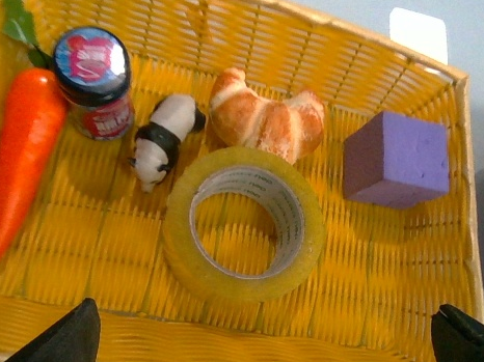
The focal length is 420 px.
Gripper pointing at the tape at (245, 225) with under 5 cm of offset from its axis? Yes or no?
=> no
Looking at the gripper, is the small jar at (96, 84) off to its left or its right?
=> The small jar at (96, 84)? left.
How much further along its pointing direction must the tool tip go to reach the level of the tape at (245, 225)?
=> 21.4 cm from the fingertips.
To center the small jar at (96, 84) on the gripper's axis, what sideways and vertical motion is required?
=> You'd move 8.5 cm left and 2.1 cm up.
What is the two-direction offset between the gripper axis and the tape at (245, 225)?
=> Go 0.9 cm right and 9.5 cm down.
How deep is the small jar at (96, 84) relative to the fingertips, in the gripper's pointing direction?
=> Around 18.1 cm forward.
